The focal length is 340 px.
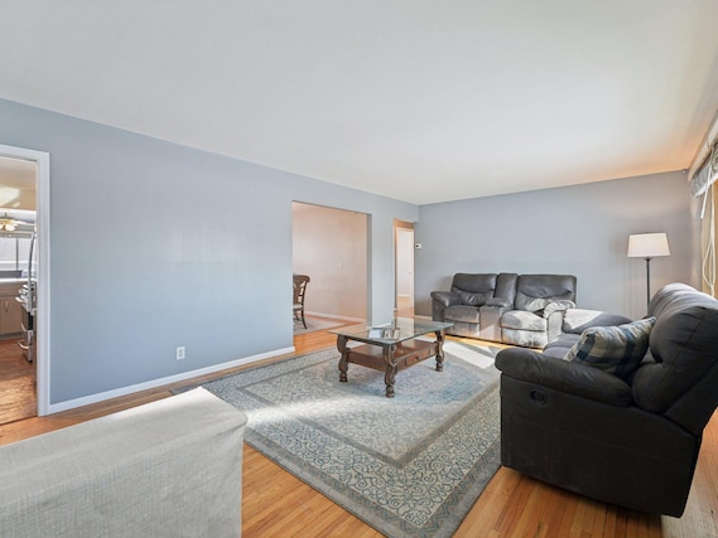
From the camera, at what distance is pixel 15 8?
5.03 ft

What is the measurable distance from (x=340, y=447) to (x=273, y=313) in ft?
7.52

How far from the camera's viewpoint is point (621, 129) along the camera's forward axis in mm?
2920

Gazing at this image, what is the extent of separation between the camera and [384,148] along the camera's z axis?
134 inches

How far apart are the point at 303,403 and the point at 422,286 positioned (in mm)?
4368

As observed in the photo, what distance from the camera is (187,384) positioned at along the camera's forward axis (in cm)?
316

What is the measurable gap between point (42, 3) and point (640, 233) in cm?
602

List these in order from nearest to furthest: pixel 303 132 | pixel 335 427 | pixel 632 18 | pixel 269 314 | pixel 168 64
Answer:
pixel 632 18 → pixel 168 64 → pixel 335 427 → pixel 303 132 → pixel 269 314

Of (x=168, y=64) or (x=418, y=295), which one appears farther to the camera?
(x=418, y=295)

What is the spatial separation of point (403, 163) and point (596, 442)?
316 centimetres

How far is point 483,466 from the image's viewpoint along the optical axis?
1947 mm

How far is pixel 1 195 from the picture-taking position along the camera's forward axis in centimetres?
466

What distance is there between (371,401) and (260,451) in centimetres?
102

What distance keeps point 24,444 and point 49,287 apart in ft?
7.36

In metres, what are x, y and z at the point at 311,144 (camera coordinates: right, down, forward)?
(-0.47, -1.22, 3.27)

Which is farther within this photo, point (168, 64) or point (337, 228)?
point (337, 228)

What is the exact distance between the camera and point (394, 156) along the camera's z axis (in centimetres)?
369

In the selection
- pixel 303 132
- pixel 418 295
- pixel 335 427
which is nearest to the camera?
pixel 335 427

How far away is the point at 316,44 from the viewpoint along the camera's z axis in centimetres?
180

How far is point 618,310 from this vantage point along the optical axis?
464 cm

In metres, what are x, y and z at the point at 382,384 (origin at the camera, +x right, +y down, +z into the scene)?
(0.22, 1.10, 3.19)

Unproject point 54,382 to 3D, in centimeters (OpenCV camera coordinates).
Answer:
(-237, 88, 259)

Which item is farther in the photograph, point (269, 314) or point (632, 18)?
point (269, 314)
